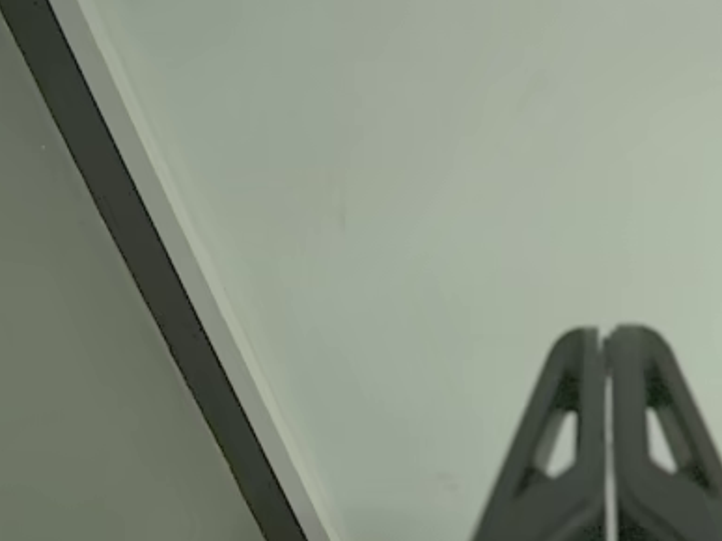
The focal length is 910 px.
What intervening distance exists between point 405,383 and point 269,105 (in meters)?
0.255

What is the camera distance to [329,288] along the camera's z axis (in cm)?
76.0

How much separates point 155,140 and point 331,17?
6.96 inches

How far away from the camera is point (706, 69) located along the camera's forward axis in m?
0.580

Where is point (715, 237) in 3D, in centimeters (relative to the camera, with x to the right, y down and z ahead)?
(25.9, -2.5, 63.4)

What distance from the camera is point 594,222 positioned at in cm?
65.9

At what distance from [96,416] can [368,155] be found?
11.28 inches

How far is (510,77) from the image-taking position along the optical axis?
62.8cm

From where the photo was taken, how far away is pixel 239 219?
0.753 metres

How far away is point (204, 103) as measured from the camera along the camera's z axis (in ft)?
2.334

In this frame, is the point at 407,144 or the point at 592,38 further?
the point at 407,144

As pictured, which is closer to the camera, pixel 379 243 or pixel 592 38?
pixel 592 38

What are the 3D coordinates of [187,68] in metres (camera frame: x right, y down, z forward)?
(-0.119, -0.145, 0.702)

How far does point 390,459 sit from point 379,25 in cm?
39.1

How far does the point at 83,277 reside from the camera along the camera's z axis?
29.88 inches

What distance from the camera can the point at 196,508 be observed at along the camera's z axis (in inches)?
33.06

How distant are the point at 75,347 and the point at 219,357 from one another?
113 mm

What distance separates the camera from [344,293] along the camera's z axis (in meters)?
0.759

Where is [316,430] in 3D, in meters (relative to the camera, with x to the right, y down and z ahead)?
(-0.036, 0.143, 0.841)

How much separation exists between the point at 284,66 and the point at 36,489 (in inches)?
13.38
